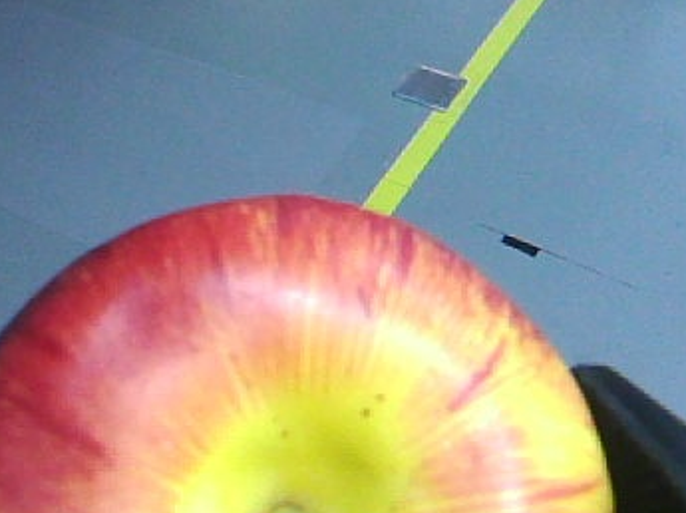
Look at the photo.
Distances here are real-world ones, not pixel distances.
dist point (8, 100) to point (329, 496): 2.00 m
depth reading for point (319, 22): 2.13 m
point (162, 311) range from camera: 0.10 m
